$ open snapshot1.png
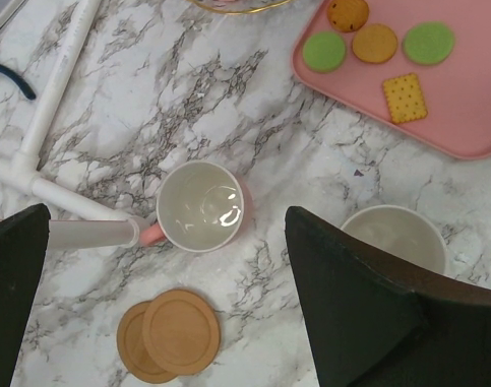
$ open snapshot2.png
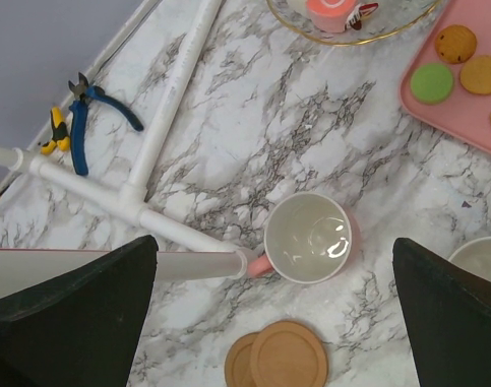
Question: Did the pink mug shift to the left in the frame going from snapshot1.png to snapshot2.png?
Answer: No.

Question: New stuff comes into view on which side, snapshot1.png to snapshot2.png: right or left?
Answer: Left.

